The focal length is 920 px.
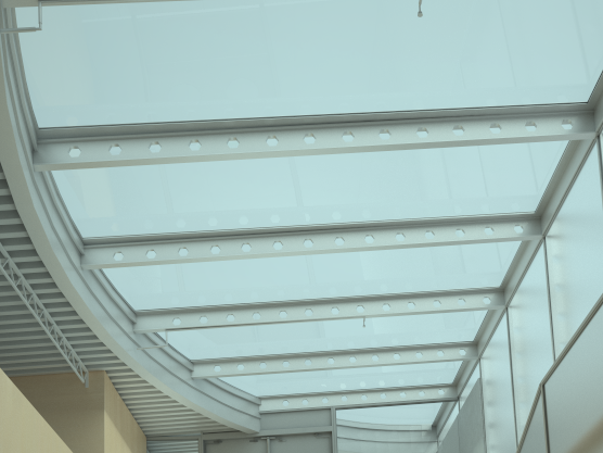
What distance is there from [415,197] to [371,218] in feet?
1.73

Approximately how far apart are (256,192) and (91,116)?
1686 mm

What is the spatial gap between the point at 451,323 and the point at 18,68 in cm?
649

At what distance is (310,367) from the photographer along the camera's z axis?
12.5 m

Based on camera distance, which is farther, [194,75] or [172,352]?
[172,352]

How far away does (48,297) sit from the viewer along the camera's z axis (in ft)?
30.7

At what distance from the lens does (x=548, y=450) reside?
3.46m

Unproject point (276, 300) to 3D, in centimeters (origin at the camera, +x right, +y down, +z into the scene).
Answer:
(-30, 80, 1101)

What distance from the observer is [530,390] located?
9.81 meters

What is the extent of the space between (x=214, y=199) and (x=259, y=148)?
3.78ft

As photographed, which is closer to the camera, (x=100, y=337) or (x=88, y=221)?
(x=88, y=221)

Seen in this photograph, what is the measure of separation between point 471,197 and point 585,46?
2.09 m

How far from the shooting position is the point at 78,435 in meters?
10.8

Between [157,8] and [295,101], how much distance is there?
4.40 feet

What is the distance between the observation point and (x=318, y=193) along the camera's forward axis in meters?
9.04

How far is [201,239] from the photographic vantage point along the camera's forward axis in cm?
952

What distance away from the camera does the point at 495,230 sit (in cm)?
964

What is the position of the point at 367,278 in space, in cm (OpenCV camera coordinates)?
(72, 54, 1067)

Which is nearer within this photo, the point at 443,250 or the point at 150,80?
the point at 150,80

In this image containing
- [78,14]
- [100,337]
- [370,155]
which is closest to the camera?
[78,14]

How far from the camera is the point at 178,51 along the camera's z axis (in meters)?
7.25

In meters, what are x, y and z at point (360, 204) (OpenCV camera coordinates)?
(0.56, -0.19, 9.27)

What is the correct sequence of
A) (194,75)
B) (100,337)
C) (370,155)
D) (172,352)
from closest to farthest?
(194,75), (370,155), (100,337), (172,352)
